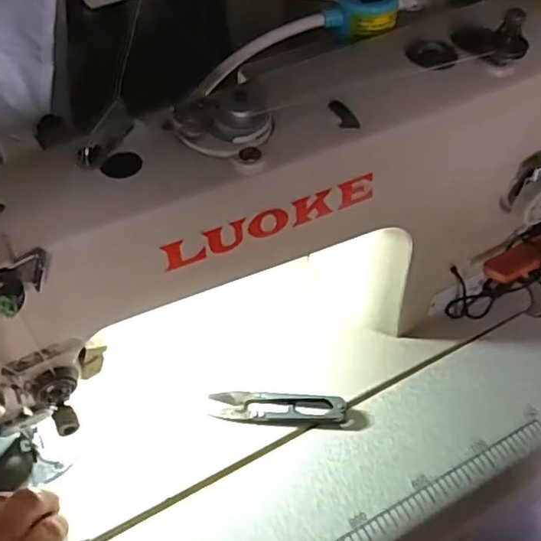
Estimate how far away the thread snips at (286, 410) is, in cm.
45.1
